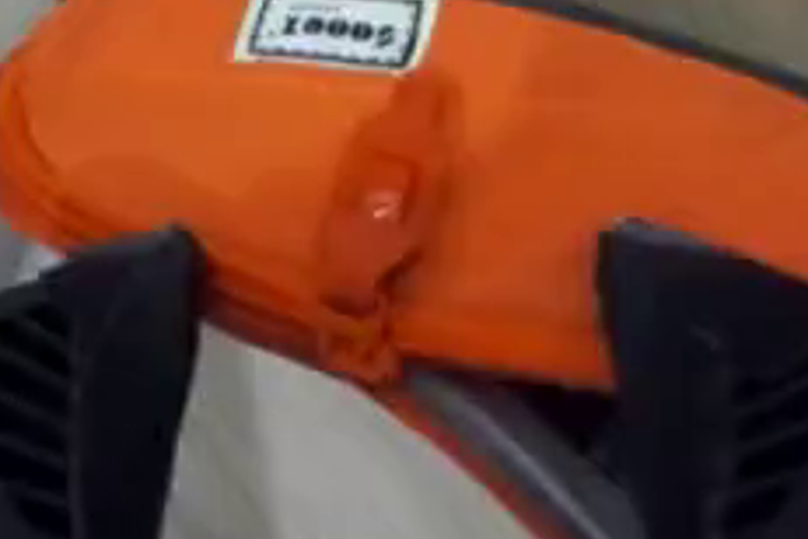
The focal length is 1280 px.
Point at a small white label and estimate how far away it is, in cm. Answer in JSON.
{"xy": [323, 26], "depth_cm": 24.3}
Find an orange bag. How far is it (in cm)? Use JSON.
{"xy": [292, 85], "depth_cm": 23.9}
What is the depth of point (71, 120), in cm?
23.9
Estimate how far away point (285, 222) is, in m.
0.227
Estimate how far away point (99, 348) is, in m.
0.158
